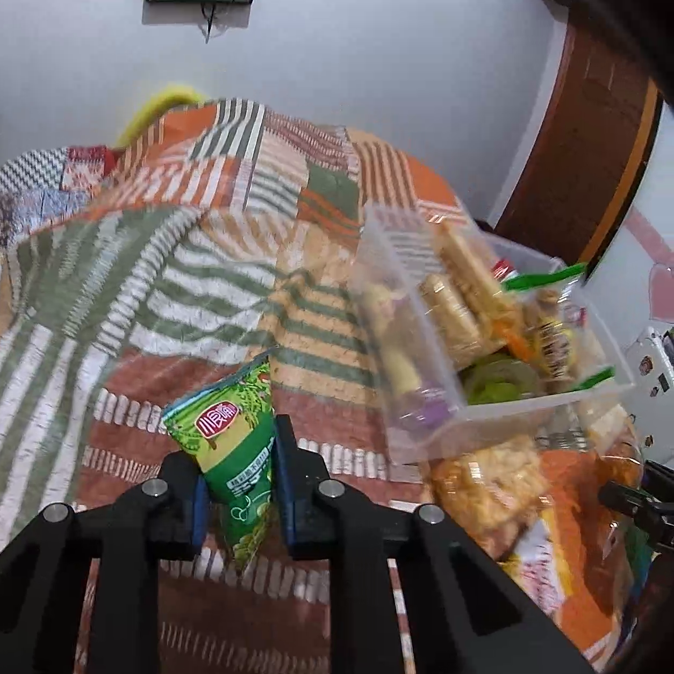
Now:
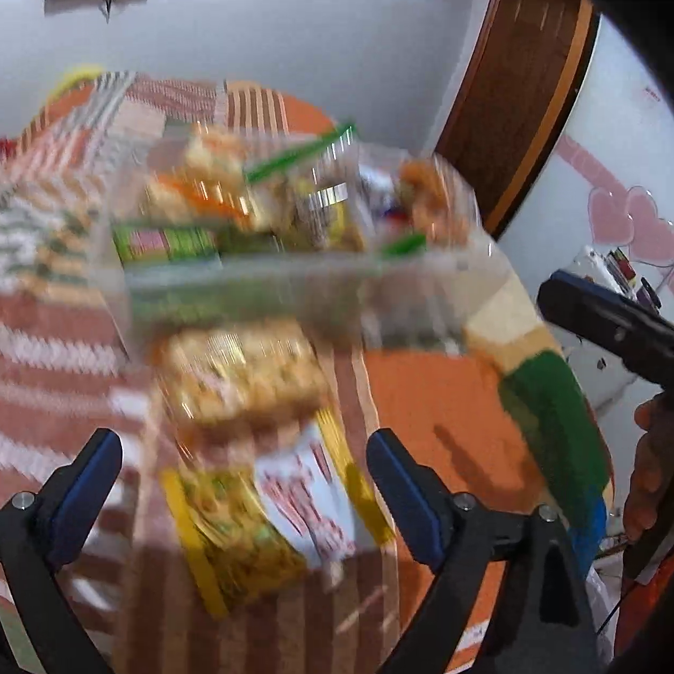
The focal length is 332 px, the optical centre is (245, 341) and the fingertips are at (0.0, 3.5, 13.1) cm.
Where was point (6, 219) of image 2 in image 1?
[195, 260]
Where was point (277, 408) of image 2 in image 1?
[526, 509]
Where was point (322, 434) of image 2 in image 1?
[551, 527]
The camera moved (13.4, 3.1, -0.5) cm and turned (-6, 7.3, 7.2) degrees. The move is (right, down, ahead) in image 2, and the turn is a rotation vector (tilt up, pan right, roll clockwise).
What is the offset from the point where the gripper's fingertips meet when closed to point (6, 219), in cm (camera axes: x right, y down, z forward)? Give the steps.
Same point in image 1: (195, 260)
Lens distortion: too large to triangulate
Estimated depth ~ 21.6 cm
Right of the camera ~ -20.6 cm
Down from the camera ~ -10.6 cm
Offset = (right, down, depth) - fingertips = (-20.6, -10.6, 21.6) - (0.0, 3.5, 13.1) = (-20.6, -14.1, 8.5) cm
Is that point where the fingertips would close? no
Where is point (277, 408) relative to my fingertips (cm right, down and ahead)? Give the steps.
Same point in image 1: (526, 509)
Lens distortion: too large to triangulate
Estimated depth ~ 14.6 cm
Right of the camera = (x - centre x) * depth / focal length = (277 - 245) * 14.6 / 332 = 1.4 cm
Down from the camera = (y - centre y) * depth / focal length = (408 - 341) * 14.6 / 332 = 2.9 cm
Offset = (right, down, depth) - fingertips = (1.4, 2.9, 14.6) - (0.0, 3.5, 13.1) = (1.4, -0.6, 1.5) cm
Is that point where the fingertips would close? no
